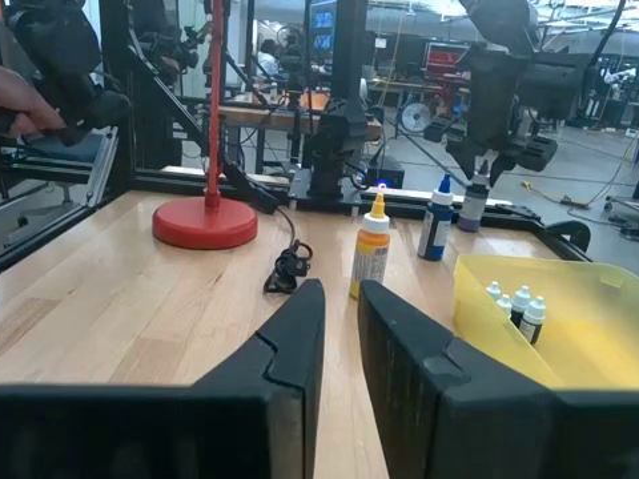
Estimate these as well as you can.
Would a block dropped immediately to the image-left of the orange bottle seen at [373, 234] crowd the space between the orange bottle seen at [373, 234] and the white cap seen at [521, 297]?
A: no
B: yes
A
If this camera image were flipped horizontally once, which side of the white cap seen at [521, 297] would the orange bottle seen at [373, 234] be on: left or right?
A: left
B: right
B
